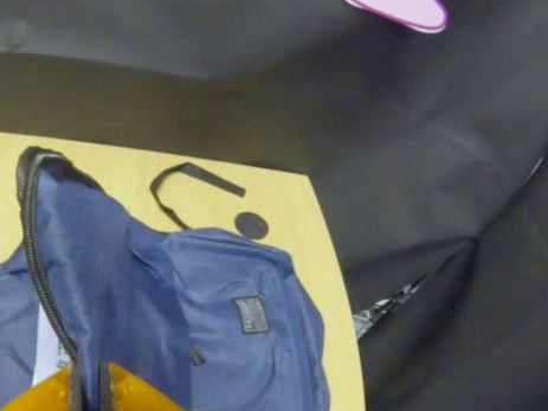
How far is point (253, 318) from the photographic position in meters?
0.414

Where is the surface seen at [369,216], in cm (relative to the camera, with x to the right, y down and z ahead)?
(20.1, 2.0, 78.7)

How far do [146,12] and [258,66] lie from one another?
0.172 metres

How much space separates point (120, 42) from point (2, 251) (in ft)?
1.184

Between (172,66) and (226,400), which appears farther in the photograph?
(172,66)

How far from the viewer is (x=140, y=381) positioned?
0.386 ft

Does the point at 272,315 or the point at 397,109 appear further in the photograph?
the point at 397,109

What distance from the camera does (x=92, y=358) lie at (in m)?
0.119

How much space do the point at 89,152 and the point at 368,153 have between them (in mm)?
483

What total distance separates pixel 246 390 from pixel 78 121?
1.688ft

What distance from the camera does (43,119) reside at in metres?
0.544

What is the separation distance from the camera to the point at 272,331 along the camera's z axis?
0.422m

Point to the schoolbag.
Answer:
[165,314]

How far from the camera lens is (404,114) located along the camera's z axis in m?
0.613

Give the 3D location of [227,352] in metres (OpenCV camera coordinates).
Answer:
(-0.036, 0.165, 0.372)

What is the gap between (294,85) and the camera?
22.06 inches

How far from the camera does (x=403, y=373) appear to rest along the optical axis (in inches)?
35.21

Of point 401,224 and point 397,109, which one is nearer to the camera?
point 397,109
